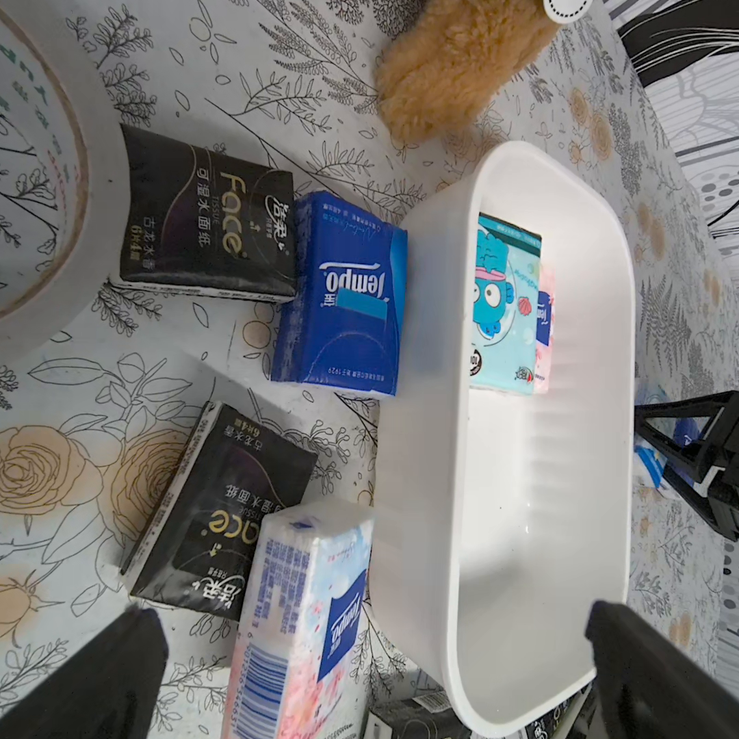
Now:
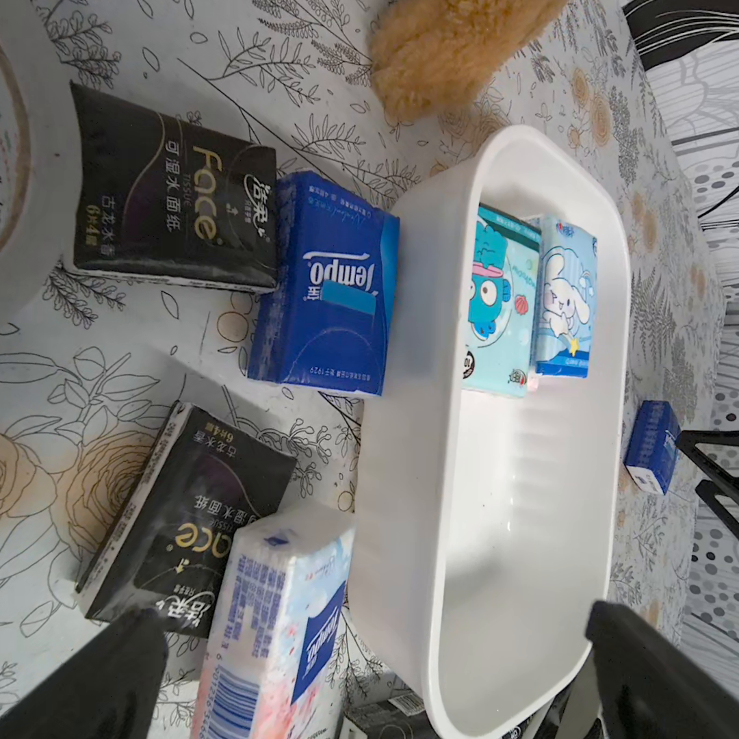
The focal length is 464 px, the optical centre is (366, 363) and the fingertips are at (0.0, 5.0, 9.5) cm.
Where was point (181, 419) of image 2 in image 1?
[212, 416]
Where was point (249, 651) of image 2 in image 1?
[277, 628]
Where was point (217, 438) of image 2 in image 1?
[245, 432]
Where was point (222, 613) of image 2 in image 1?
[252, 594]
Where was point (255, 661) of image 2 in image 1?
[283, 637]
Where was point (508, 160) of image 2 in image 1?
[506, 173]
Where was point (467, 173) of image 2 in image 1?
[467, 186]
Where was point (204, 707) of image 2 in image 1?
[237, 685]
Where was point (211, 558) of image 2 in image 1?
[241, 544]
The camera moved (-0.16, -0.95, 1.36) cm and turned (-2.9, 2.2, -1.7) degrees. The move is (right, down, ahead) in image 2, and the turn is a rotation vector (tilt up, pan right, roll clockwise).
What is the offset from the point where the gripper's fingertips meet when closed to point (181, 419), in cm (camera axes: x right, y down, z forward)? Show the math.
In image 1: (212, 416)
Lens distortion: small
With the camera's turn undone = (212, 416) rotated by (2.9, -2.2, 1.7) degrees = (191, 388)
Shift in y = 388 − 419 = -31 px
Pixels from centre = 388 − 363 = 25 px
Depth = (focal length × move down − pixels from centre × move ahead) / shift = (464 × (-0.95) − 25 × 1.36) / (-31) = (-440.8 − 34) / (-31) = -474.8 / (-31) = 15.3 cm
Right of the camera = (x − centre x) × depth / focal length = (181 − 366) × 15.3 / 464 = -6.1 cm
Down from the camera = (y − centre y) × depth / focal length = (419 − 363) × 15.3 / 464 = 1.8 cm
Offset = (right, down, depth) − fingertips = (-6.1, 1.8, 15.3) − (0.0, 5.0, 9.5) = (-6.1, -3.2, 5.8) cm
Would closing now pinch that exact spot? no
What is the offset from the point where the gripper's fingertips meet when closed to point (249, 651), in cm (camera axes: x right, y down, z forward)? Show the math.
In image 1: (277, 628)
Lens distortion: small
With the camera's turn undone = (277, 628) rotated by (2.9, -2.2, 1.7) degrees = (254, 597)
Shift in y = 597 − 651 = -54 px
Pixels from centre = 597 − 363 = 234 px
Depth = (focal length × move down − pixels from centre × move ahead) / shift = (464 × (-0.95) − 234 × 1.36) / (-54) = (-440.8 − 318.24) / (-54) = -759.04 / (-54) = 14.1 cm
Right of the camera ≈ -3.6 cm
Down from the camera ≈ 8.2 cm
Offset = (right, down, depth) − fingertips = (-3.6, 8.2, 14.1) − (0.0, 5.0, 9.5) = (-3.6, 3.2, 4.6) cm
Would closing now pinch that exact spot? no
